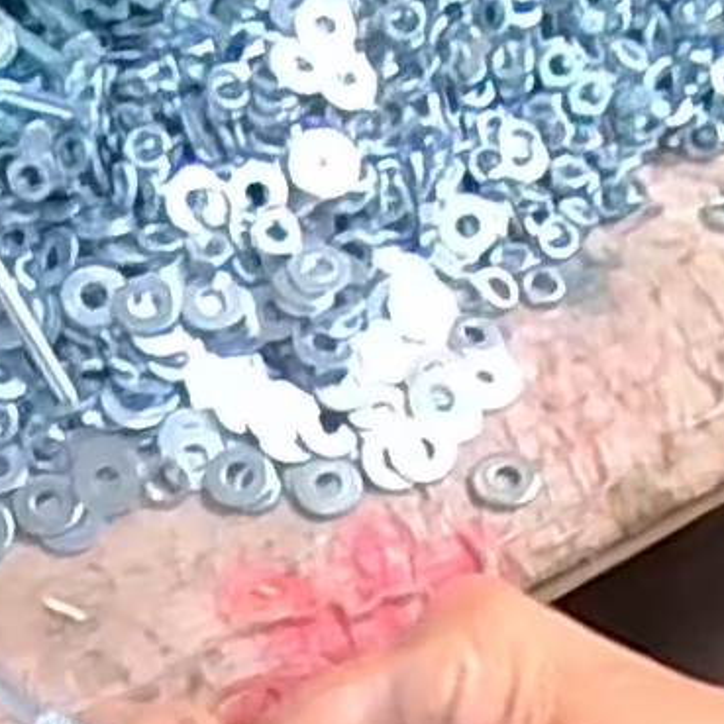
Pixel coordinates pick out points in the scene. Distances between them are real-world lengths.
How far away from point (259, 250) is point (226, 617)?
0.11 m

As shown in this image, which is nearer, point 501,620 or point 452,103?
point 501,620

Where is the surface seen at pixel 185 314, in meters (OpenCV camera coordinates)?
(-0.051, -0.013, 0.378)

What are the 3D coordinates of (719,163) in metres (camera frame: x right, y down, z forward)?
(0.116, -0.064, 0.440)

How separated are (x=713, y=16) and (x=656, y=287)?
0.333 ft

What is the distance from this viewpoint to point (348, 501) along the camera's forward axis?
36.4cm

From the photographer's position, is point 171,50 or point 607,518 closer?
point 607,518

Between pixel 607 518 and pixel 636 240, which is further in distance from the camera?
pixel 636 240

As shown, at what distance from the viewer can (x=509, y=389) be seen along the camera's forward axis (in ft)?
1.27

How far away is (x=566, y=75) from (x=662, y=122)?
36mm

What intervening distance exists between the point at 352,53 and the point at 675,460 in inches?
6.05

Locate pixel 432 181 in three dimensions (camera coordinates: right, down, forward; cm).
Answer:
(2.2, -5.5, 41.2)

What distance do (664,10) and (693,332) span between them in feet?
0.39

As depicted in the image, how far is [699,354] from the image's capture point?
393 millimetres

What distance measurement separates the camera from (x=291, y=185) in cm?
39.4

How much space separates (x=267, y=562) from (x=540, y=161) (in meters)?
0.16

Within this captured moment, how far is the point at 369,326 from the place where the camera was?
38.7cm

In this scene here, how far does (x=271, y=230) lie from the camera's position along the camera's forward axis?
1.279ft

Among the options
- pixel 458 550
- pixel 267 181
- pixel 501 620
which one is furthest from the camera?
pixel 267 181

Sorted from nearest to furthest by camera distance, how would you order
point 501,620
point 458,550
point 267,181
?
point 501,620
point 458,550
point 267,181

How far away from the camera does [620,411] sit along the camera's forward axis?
0.38 metres

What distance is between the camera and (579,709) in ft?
0.80

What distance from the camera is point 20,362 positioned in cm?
37.7
